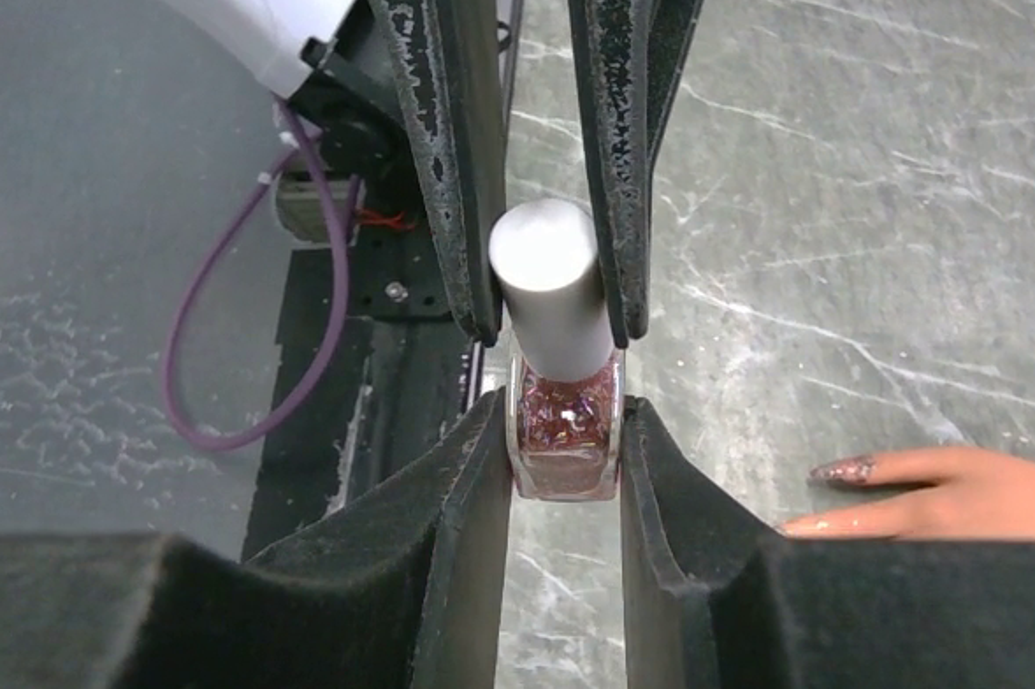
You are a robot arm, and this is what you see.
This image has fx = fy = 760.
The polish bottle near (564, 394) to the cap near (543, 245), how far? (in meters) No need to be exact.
0.03 m or so.

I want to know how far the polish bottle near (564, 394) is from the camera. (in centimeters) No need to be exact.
It's about 13 cm away.

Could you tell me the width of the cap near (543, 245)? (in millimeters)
About 14 mm across.

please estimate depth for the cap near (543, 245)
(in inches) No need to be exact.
Roughly 4 in.

